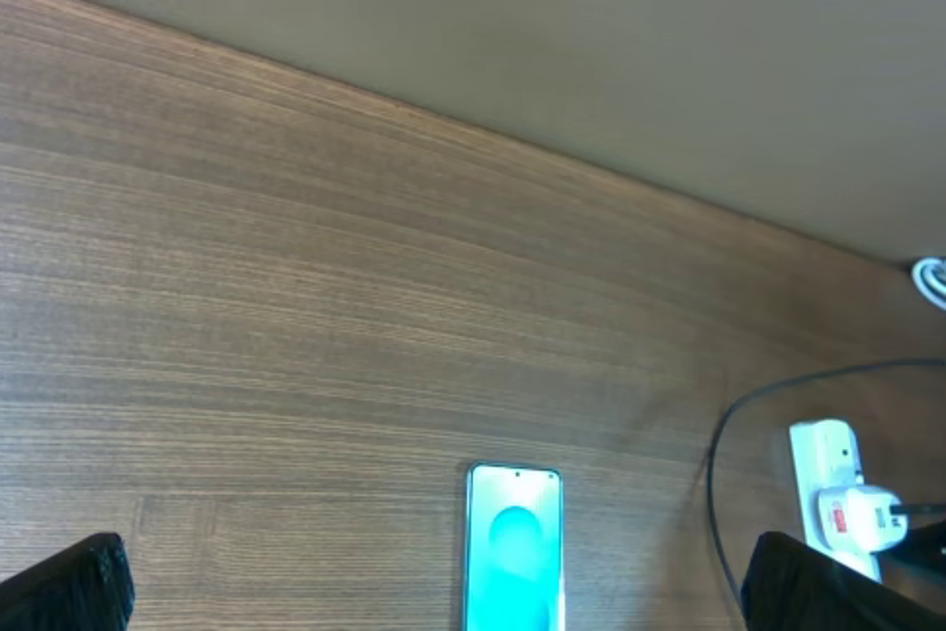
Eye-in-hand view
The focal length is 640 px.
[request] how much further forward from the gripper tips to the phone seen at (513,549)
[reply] about 0.234 meters
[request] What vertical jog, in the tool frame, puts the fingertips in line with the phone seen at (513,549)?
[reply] down 0.223 meters
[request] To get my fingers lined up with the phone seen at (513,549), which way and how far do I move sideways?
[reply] right 0.045 meters
